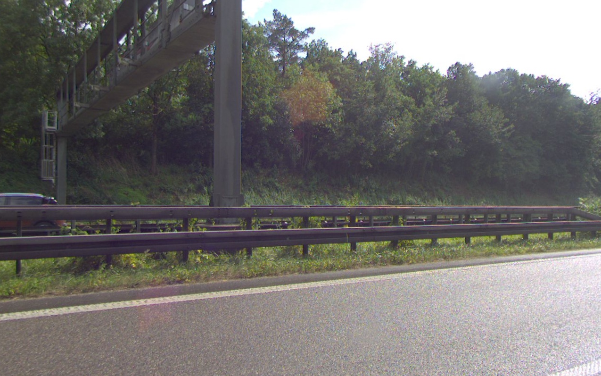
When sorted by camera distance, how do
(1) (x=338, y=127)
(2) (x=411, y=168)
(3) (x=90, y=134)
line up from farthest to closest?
1. (2) (x=411, y=168)
2. (1) (x=338, y=127)
3. (3) (x=90, y=134)

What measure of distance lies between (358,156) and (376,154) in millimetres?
6533

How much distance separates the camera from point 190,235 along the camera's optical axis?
7816 millimetres

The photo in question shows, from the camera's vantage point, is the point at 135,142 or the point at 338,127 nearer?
the point at 135,142

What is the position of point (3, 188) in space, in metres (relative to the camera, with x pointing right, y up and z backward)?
(-18.17, 0.00, -26.73)

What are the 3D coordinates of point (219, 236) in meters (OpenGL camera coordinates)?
(-1.45, -0.82, -8.11)

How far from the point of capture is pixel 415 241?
1119 cm

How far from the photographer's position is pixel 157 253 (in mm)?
9240

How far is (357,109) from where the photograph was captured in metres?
49.1

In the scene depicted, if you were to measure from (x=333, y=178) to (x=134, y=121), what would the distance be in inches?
782

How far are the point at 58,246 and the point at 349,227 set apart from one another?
18.7 ft

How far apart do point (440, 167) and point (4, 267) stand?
5818cm

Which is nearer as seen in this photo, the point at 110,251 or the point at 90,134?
the point at 110,251

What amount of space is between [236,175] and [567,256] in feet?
25.3

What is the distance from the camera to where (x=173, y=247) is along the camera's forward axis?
8325 mm

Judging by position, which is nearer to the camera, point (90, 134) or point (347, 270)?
point (347, 270)

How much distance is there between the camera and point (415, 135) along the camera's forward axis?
56021mm

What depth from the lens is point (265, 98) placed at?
3911 centimetres

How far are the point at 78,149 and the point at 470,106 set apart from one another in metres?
47.9

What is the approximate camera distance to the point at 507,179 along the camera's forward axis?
6306cm

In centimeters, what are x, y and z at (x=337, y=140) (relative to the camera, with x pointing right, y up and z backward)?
(351, 444, -4622)

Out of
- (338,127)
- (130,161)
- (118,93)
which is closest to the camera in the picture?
(118,93)

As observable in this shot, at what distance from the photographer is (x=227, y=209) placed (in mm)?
8383
